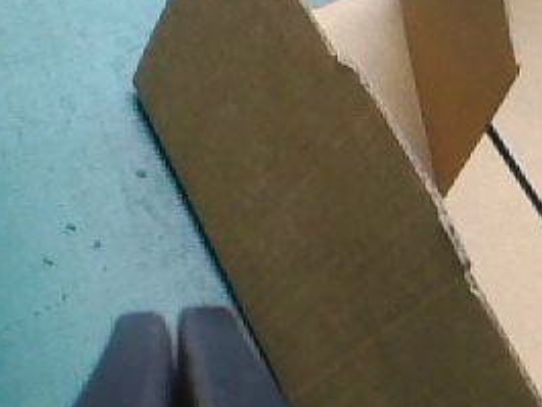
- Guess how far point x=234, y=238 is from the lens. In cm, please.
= 30.8
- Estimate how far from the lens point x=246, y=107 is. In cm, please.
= 27.8
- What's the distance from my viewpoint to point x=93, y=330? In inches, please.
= 12.3
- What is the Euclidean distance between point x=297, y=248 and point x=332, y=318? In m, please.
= 0.020
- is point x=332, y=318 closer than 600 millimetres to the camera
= Yes.
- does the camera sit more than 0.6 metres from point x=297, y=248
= No.
